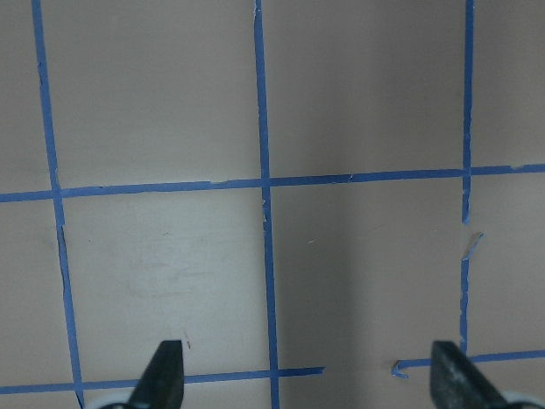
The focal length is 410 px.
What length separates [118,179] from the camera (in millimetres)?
469

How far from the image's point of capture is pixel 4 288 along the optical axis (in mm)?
481

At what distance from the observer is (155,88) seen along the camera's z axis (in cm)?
45.6

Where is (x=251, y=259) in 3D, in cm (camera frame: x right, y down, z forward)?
(-2.5, 6.7, 48.9)

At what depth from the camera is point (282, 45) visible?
45.7cm

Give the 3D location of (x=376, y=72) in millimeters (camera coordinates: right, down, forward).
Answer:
(120, -153, 466)

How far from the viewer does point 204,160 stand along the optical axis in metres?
0.471

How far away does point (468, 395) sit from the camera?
0.384 feet

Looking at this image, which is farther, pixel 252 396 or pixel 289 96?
pixel 252 396

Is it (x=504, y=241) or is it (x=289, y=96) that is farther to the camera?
(x=504, y=241)

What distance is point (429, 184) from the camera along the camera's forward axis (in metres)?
0.486

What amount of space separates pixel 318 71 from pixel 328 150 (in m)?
0.090

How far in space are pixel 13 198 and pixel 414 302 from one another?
0.495 m

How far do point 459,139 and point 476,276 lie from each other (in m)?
0.171

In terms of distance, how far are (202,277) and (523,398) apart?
0.449 meters

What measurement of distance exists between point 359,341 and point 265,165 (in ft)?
0.819

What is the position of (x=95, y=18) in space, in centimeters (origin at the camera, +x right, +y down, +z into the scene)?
(-19.5, -20.4, 44.4)

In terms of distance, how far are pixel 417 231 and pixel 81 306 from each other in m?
0.415

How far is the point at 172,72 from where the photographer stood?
0.455 metres

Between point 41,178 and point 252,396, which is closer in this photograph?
point 41,178

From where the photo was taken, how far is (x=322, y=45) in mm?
459
